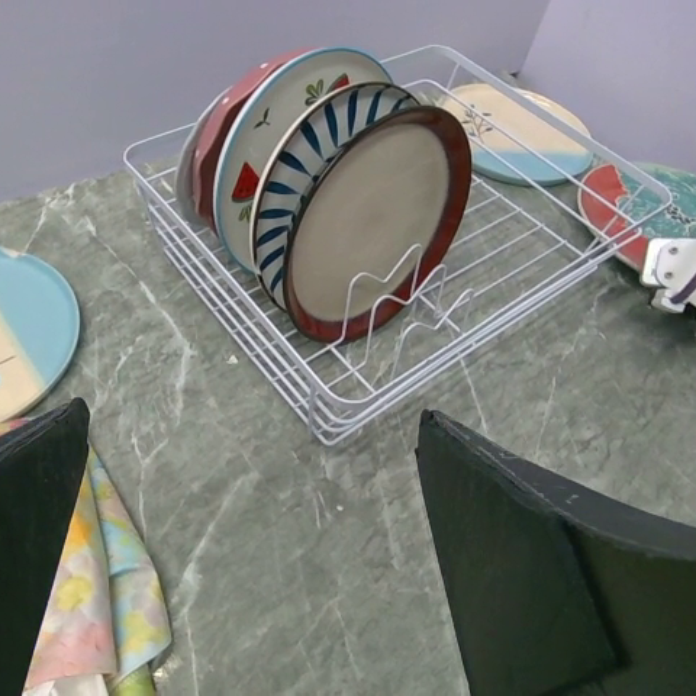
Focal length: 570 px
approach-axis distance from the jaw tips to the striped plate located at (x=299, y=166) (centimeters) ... 30
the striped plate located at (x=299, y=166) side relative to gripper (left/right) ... right
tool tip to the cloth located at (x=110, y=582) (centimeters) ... 28
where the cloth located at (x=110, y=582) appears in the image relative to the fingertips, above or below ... below
